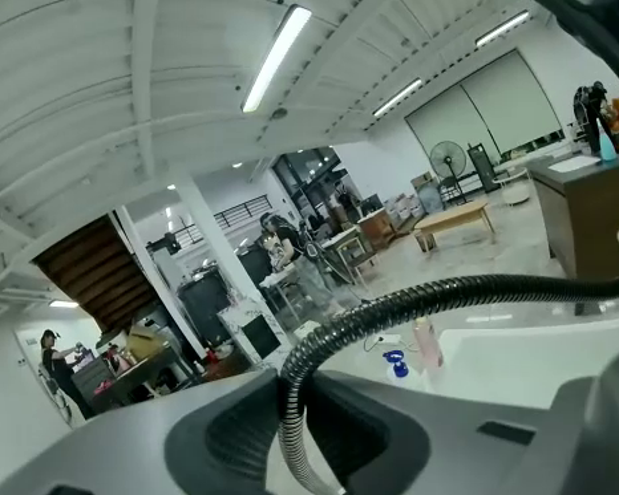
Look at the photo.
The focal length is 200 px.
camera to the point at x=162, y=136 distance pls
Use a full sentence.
The camera sees the point at x=162, y=136 at a depth of 70.1 in.
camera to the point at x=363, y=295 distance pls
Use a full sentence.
The camera sees the point at x=363, y=295 at a depth of 101.4 in.
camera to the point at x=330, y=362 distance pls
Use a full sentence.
The camera sees the point at x=330, y=362 at a depth of 61.6 in.
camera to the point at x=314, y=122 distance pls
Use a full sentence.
The camera sees the point at x=314, y=122 at a depth of 141.2 in.
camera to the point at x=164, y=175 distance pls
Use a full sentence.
The camera sees the point at x=164, y=175 at a depth of 84.8 in.
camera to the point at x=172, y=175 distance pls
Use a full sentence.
The camera sees the point at x=172, y=175 at a depth of 87.5 in.
